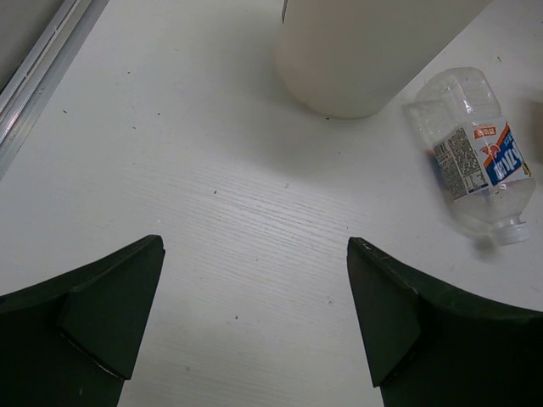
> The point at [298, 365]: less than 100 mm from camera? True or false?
False.
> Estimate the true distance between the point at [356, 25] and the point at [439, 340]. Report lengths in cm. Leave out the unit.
26.0
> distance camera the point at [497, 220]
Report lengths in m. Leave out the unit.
0.340
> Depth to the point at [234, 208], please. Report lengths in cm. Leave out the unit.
33.1
